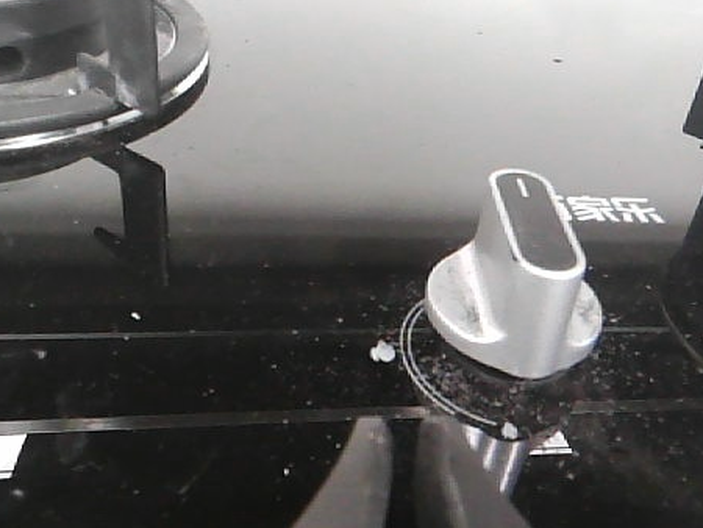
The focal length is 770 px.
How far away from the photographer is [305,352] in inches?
7.46

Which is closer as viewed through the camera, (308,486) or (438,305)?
(308,486)

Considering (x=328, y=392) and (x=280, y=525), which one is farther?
(x=328, y=392)

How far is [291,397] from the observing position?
177 millimetres

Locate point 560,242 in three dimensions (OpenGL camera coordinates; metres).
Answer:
(0.045, 0.004, -0.162)

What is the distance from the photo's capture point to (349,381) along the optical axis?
0.594 ft

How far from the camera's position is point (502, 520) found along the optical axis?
83mm

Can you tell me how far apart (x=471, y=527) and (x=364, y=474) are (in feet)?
0.052

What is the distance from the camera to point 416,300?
0.208 m

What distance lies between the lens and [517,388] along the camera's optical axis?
0.177 m

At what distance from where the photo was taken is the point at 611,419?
0.177 m

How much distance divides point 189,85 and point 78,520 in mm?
193

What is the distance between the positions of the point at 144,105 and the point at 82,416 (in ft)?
0.417

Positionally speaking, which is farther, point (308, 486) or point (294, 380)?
point (294, 380)

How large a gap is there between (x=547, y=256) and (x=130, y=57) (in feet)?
0.524

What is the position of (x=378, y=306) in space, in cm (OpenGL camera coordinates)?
(0.7, -1.1, -20.5)

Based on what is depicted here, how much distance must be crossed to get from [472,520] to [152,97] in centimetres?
21.2

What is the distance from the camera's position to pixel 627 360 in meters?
0.194

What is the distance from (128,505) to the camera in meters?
0.152

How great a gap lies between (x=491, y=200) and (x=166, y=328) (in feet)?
0.282

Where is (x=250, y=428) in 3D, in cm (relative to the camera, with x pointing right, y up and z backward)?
(-2.2, -3.6, -16.9)
